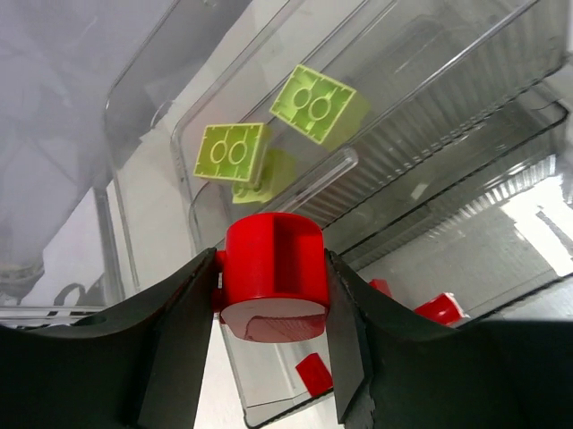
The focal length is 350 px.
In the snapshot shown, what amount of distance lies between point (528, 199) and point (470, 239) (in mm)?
45

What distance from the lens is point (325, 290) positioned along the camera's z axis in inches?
4.84

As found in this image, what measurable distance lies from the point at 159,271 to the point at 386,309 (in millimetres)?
164

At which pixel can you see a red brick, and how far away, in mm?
(273, 255), 120 mm

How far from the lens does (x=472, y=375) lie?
1.48 inches

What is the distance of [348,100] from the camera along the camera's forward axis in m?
0.176

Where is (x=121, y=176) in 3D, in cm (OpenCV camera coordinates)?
(-11.5, -3.0, 24.2)

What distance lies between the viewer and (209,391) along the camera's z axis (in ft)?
1.228

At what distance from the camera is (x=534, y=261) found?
22.3cm

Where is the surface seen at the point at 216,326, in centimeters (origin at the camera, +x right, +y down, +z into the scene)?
(-7.8, 11.8, 38.8)

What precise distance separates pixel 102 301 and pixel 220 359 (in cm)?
27.8

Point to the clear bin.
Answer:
(448, 152)

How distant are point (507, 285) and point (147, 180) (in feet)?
0.855

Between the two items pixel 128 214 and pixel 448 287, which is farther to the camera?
pixel 448 287

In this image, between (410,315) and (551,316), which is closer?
(410,315)

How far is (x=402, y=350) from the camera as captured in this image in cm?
4.9

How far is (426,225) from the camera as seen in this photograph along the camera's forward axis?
0.851ft

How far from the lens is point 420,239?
0.888ft
